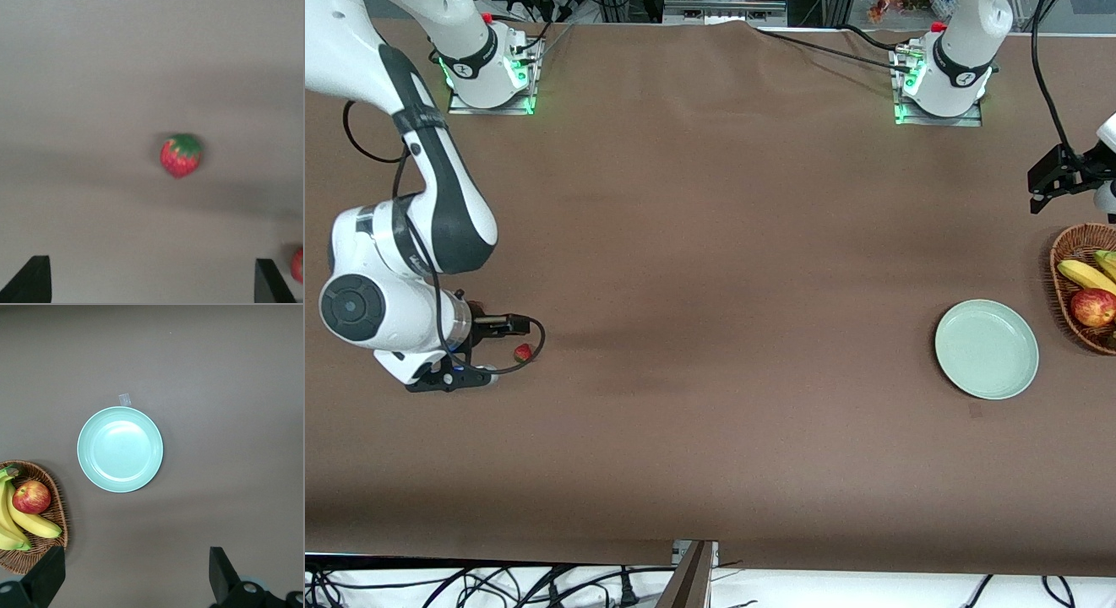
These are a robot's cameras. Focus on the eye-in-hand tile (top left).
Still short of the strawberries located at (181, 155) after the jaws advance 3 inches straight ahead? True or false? true
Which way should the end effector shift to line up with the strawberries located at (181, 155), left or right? right
